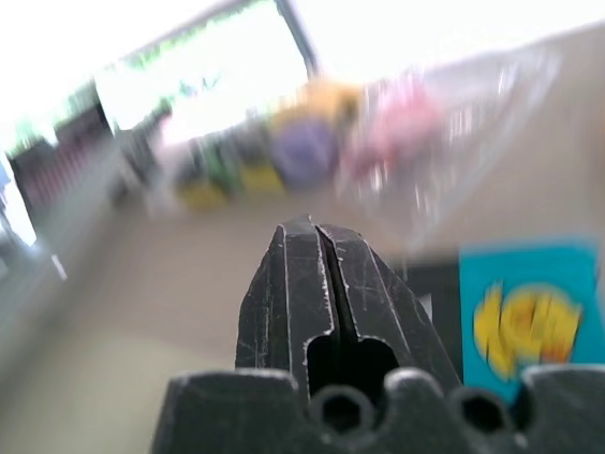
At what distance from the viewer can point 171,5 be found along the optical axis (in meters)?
0.69

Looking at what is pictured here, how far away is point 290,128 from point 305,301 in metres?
0.37

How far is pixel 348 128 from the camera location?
436mm

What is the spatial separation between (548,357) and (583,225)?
10.7 centimetres

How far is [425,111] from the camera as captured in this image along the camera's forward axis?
12.97 inches

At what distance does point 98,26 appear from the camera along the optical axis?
2.394 ft

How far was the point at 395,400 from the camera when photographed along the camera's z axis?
0.184ft

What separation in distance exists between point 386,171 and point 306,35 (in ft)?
1.43

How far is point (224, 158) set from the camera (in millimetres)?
428

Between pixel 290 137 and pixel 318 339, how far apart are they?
0.36 metres

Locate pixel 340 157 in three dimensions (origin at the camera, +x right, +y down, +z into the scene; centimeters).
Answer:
(3.7, -6.8, 41.6)

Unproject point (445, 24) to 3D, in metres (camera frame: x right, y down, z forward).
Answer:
(0.196, -0.277, 0.579)

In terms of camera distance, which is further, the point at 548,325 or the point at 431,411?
the point at 548,325

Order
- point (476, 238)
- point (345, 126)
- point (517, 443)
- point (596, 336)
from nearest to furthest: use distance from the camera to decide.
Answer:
point (517, 443)
point (596, 336)
point (476, 238)
point (345, 126)

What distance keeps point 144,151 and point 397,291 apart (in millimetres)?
609

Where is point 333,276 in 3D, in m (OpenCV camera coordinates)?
(0.005, 0.008, 0.074)

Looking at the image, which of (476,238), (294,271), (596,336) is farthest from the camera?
(476,238)

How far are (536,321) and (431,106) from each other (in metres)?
0.18

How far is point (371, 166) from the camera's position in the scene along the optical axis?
34.3 centimetres

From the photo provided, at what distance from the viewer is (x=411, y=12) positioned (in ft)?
1.92

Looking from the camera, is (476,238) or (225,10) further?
(225,10)

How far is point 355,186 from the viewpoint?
0.40m
